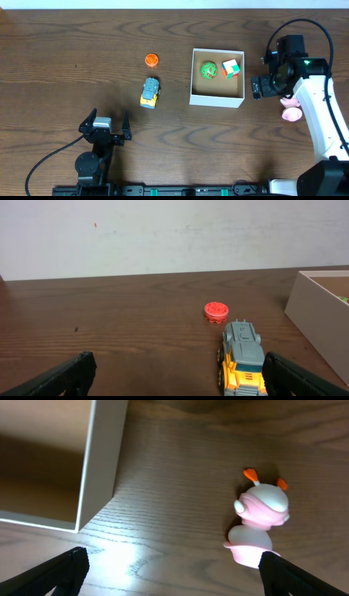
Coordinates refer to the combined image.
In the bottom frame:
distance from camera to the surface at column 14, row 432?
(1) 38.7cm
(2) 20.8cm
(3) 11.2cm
(2) 20.8cm
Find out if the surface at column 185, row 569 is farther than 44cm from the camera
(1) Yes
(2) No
(2) No
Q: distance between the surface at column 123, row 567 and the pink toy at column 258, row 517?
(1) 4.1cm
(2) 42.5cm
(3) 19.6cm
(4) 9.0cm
(3) 19.6cm
